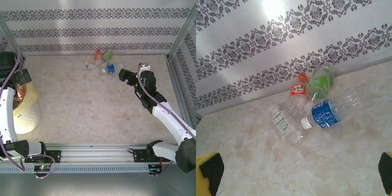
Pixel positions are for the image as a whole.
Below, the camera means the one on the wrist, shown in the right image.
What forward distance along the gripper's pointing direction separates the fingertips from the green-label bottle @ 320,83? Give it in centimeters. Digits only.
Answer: 36.0
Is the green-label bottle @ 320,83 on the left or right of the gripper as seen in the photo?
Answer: right
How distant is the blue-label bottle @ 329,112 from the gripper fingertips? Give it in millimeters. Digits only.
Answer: 285
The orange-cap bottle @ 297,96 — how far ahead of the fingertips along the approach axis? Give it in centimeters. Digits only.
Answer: 35.8
